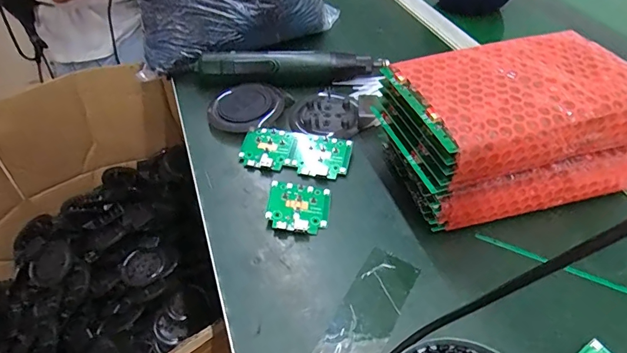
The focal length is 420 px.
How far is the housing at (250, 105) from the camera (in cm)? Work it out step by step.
Opposite edges: (207, 120), (285, 96)
True size parallel to the image plane: about 9.7 cm
Apparent size = sqrt((285 - 207)^2 + (120 - 96)^2) = 82 px
Distance from the camera = focal length * true size / apparent size = 420 * 9.7 / 82 = 49.7 cm
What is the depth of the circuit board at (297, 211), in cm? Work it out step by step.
Opposite edges: (266, 203), (329, 213)
True size parallel to the image plane: about 6.0 cm
Apparent size = sqrt((329 - 266)^2 + (213 - 203)^2) = 64 px
Distance from the camera = focal length * true size / apparent size = 420 * 6.0 / 64 = 39.4 cm
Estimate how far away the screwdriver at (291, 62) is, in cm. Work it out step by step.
Opposite edges: (195, 63), (389, 62)
True size parallel to the image plane: about 24.7 cm
Apparent size = sqrt((389 - 195)^2 + (63 - 62)^2) = 194 px
Distance from the camera = focal length * true size / apparent size = 420 * 24.7 / 194 = 53.5 cm
